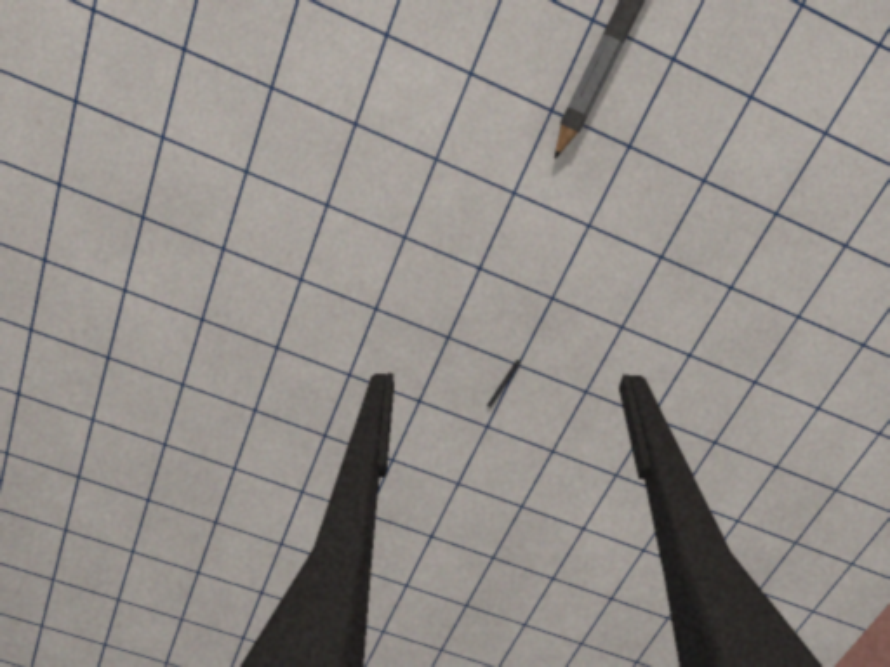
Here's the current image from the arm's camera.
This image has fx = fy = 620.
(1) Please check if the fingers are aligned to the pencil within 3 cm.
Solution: no
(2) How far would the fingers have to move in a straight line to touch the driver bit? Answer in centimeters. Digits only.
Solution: 21.6
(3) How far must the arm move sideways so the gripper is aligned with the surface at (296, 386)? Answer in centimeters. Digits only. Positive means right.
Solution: -9.7
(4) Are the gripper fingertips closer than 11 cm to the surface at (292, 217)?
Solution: no
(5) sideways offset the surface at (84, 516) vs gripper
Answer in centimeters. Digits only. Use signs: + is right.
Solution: -23.2
